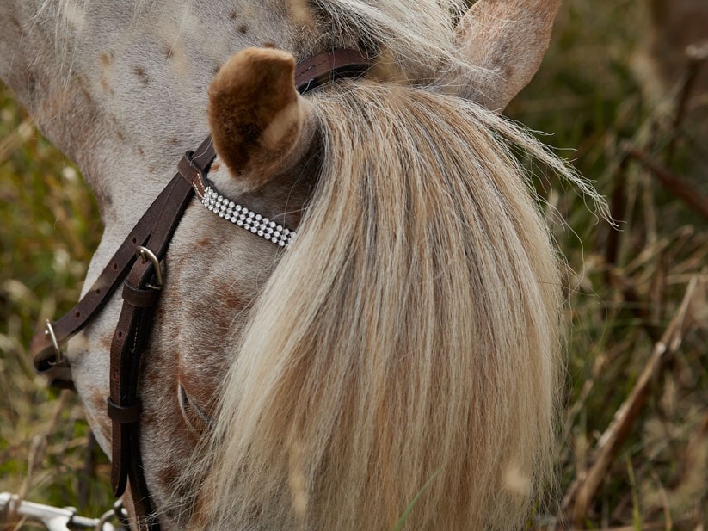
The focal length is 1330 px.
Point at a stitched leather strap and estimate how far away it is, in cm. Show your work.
Location: (113, 275)
Endpoints: (39, 373), (212, 145)
Apparent size = √((212 − 39)² + (373 − 145)²) = 286 px
Real size ≈ 20.5 cm
Depth = focal length × real size ÷ apparent size = 1330 × 20.5 ÷ 286 = 95.3 cm
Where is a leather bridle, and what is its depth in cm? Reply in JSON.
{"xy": [130, 350], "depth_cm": 92.3}
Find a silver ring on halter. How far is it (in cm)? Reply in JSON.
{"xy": [101, 525], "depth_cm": 104.9}
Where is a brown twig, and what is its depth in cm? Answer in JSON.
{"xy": [632, 404], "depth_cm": 122.0}
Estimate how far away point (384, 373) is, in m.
0.83
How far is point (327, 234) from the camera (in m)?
0.83
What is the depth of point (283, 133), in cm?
81.5
